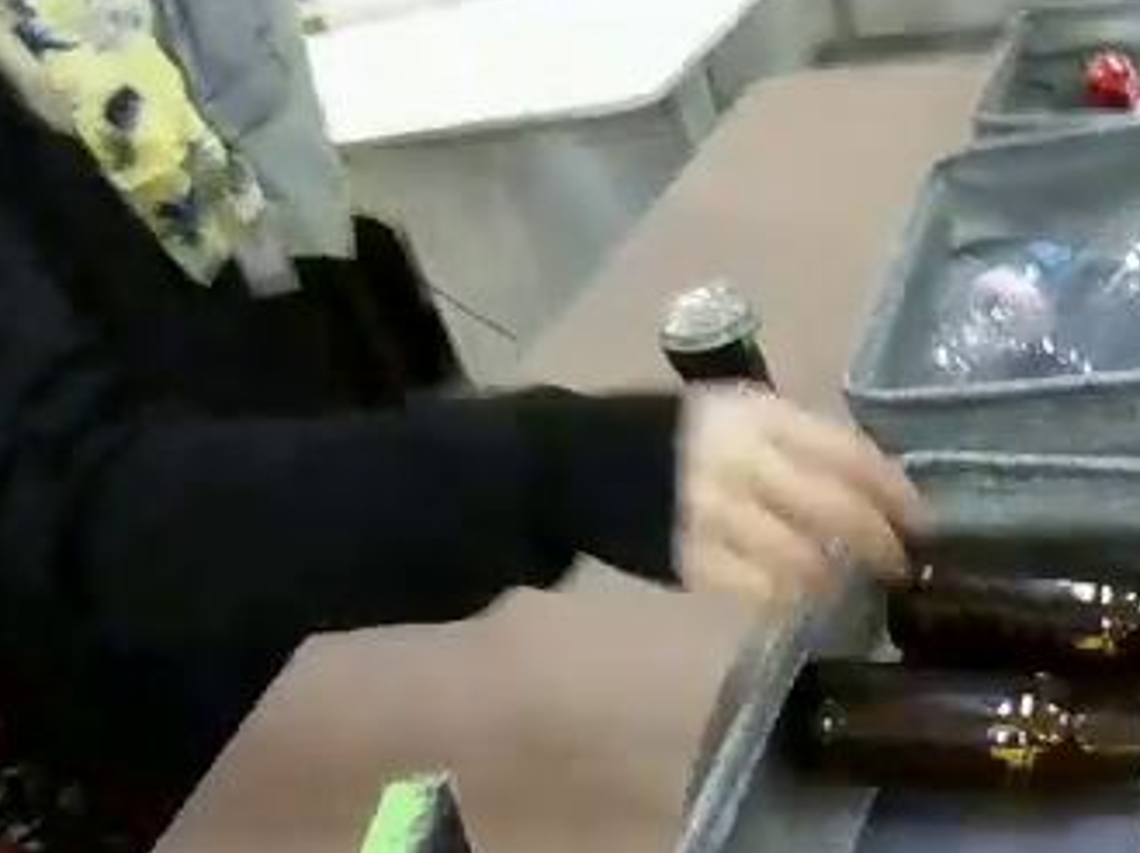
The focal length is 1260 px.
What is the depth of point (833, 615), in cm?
54.9
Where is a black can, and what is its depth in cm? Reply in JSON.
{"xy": [712, 331], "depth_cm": 65.3}
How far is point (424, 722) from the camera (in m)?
0.645
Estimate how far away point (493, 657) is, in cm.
67.4
